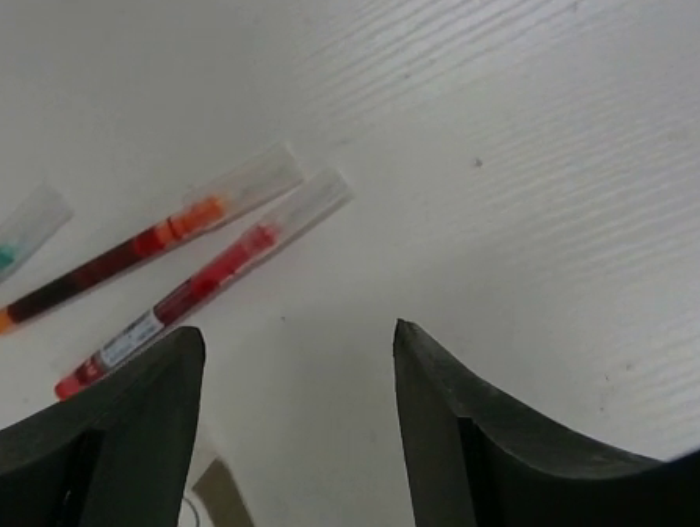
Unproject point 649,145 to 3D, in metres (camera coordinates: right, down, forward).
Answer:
(0.095, -0.038, 0.200)

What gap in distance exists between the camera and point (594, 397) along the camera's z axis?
0.215 m

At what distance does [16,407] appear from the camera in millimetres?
251

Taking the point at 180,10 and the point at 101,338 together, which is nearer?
the point at 180,10

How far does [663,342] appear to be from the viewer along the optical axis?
20.9 centimetres

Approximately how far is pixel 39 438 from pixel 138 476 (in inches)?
0.72

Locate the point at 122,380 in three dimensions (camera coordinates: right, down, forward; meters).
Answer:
(-0.039, 0.020, 0.104)

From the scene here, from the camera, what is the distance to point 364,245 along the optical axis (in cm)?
21.8

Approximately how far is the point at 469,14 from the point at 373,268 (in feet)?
0.294

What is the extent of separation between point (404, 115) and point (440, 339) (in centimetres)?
7.8

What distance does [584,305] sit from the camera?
0.211 m

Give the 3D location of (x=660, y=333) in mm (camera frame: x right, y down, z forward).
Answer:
(102, 23, 209)

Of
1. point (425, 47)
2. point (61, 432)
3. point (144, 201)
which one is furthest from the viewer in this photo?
point (144, 201)

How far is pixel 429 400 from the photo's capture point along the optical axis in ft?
0.319

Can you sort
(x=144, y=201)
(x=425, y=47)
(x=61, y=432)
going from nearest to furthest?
(x=61, y=432), (x=425, y=47), (x=144, y=201)

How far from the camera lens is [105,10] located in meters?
0.218

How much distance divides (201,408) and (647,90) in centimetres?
19.2

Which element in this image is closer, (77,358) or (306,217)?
(306,217)

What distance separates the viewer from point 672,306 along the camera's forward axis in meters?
0.207

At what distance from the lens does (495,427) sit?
8.4 centimetres

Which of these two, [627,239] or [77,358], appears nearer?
[627,239]

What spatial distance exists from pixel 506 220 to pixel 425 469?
0.126 m
